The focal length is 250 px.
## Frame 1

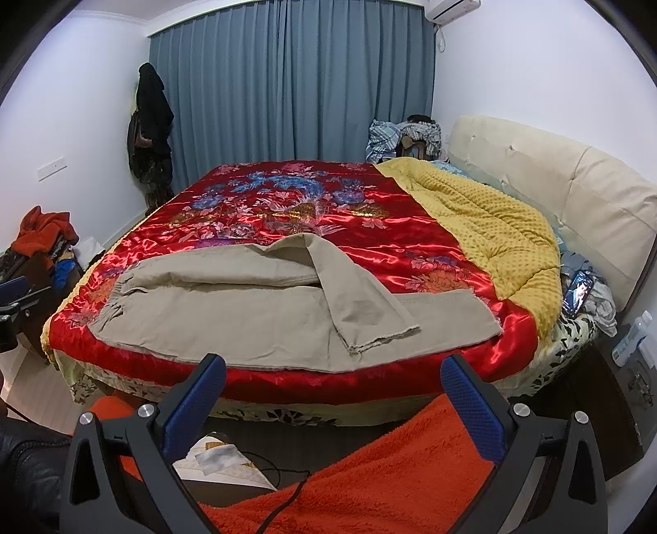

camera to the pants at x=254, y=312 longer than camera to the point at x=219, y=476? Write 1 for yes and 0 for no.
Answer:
1
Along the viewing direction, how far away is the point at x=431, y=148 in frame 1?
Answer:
2861 mm
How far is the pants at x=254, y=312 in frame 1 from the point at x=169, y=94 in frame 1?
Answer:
3184 mm
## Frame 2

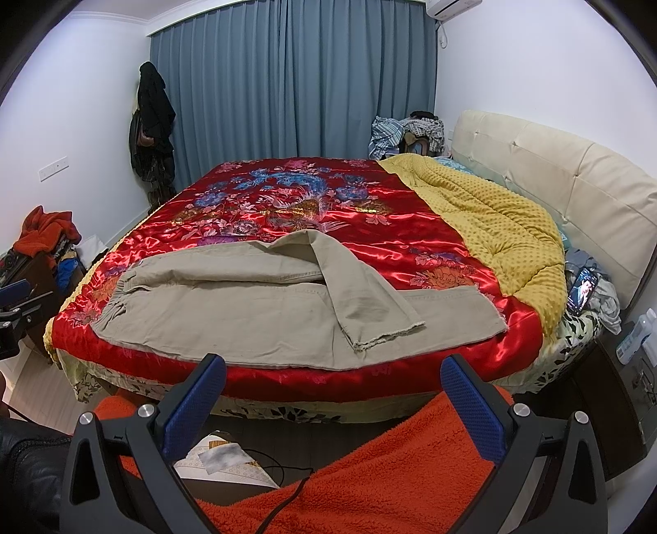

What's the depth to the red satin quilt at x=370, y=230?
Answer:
880 mm
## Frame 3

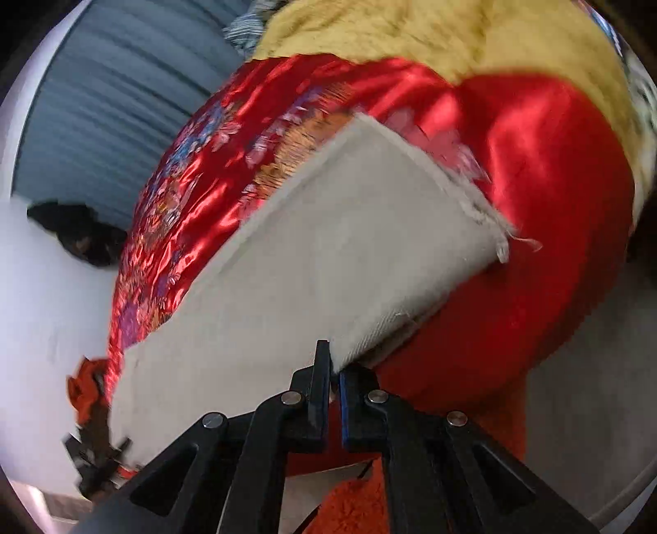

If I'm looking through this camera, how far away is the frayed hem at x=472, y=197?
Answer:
101 mm
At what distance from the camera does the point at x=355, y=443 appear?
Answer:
65 mm
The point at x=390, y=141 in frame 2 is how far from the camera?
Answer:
2730 mm
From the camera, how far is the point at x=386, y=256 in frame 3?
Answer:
119 mm
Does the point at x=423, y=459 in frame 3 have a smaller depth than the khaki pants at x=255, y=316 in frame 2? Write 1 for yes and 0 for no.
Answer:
1
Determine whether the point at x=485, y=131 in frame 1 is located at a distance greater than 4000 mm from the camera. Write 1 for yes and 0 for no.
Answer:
0
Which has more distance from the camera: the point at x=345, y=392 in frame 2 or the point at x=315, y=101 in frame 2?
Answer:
The point at x=315, y=101 in frame 2
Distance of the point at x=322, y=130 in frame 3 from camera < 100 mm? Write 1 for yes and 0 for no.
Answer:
0
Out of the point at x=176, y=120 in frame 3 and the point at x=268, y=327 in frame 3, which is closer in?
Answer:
The point at x=268, y=327 in frame 3
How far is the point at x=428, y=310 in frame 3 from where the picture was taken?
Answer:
105 mm
